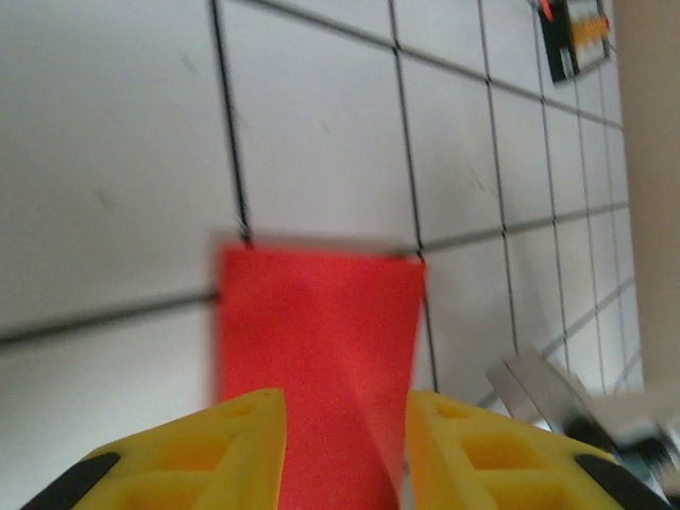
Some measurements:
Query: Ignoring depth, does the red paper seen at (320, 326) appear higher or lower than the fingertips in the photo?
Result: higher
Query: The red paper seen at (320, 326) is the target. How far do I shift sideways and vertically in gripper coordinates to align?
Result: left by 0.3 inches, down by 0.9 inches
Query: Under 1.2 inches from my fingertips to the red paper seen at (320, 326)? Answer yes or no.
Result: no
